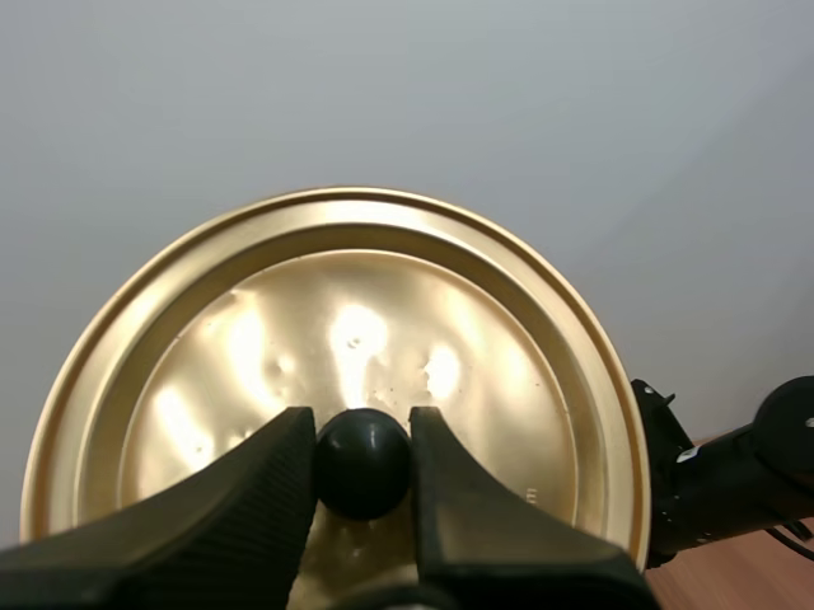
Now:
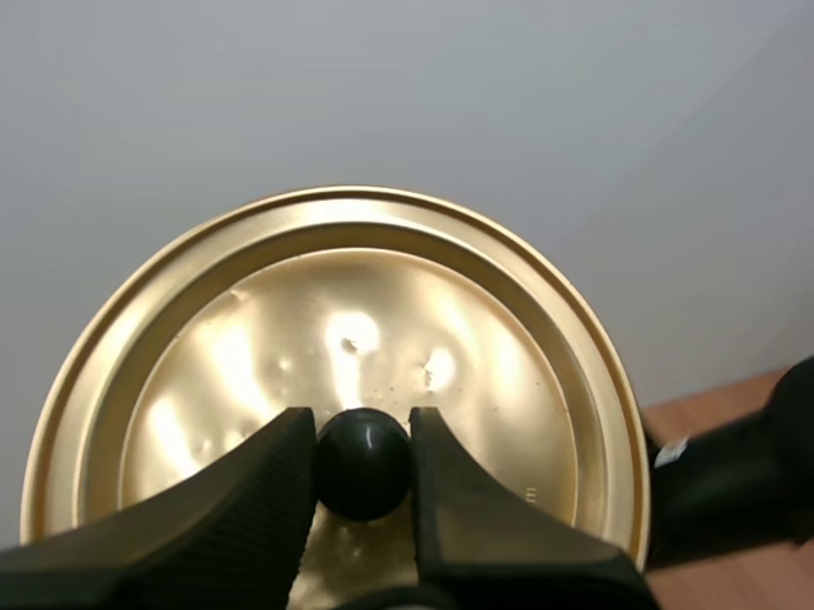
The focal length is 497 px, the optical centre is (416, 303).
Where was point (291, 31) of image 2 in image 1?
[296, 108]
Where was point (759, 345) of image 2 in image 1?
[728, 409]
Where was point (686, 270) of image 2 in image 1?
[655, 335]
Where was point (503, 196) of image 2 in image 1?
hidden
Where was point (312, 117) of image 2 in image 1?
[309, 183]
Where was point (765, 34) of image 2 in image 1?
[718, 130]
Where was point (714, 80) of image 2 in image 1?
[675, 166]
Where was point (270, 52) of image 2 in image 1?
[275, 125]
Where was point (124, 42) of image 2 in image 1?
[145, 112]
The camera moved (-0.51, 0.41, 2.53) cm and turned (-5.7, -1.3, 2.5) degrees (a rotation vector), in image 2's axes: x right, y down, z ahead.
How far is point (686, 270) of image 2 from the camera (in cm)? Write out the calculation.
Match in image 1: (655, 335)
Lens distortion: small
Without the rotation = (655, 335) rotated by (5.7, 1.3, -2.5) degrees = (669, 275)
Shift in x = 669 - 686 = -17 px
Pixels from centre = 669 - 416 = 253 px
Depth = (focal length · move right - pixels from centre · move ahead) / shift = (497 · (-0.51) - 253 · 2.53) / (-17) = (-253.47 - 640.09) / (-17) = -893.56 / (-17) = 52.6 cm
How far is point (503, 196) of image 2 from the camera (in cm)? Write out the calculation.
Match in image 1: hidden, so can't triangulate
Depth ≈ 42.5 cm
